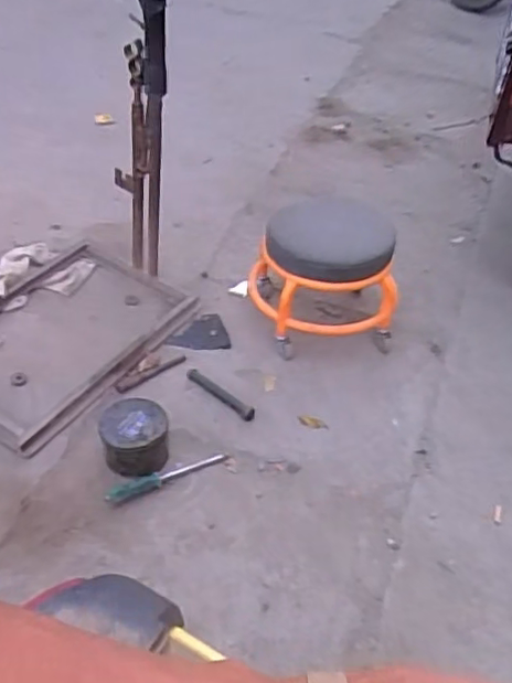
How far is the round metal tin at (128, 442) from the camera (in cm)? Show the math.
Opposite edges: (133, 397), (133, 477)
True size across the view ≈ 14.6 cm
Size in pixels = 477 − 397 = 80 px
Focal length ≈ 670 px
Distance from the camera = focal length × true size ÷ size in pixels = 670 × 14.6 ÷ 80 = 122.3 cm
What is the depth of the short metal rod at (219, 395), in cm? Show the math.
Opposite edges: (186, 372), (254, 418)
True size across the view ≈ 16.6 cm
Size in pixels = √((254 − 186)² + (418 − 372)²) = 82 px
Distance from the camera = focal length × true size ÷ size in pixels = 670 × 16.6 ÷ 82 = 135.6 cm
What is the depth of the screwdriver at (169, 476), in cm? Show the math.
Opposite edges: (107, 502), (224, 454)
True size across the view ≈ 22.9 cm
Size in pixels = √((224 − 107)² + (502 − 454)²) = 126 px
Distance from the camera = focal length × true size ÷ size in pixels = 670 × 22.9 ÷ 126 = 121.8 cm
